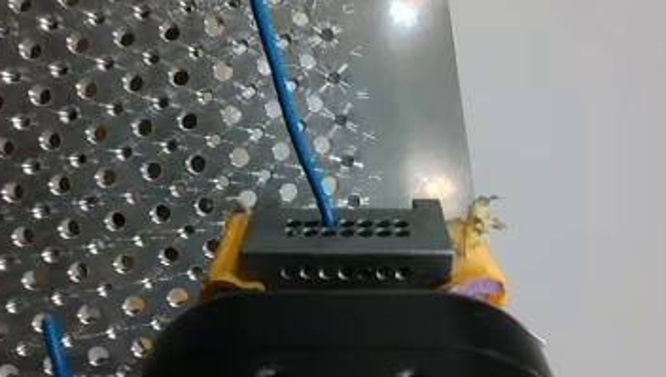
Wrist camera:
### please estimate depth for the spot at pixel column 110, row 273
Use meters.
0.264

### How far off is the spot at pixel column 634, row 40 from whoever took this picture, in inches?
11.9

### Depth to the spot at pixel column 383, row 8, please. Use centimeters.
27.4

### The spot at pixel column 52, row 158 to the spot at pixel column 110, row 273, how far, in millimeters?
58

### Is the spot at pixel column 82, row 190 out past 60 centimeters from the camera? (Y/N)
N

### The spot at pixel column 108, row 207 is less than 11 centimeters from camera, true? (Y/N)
N

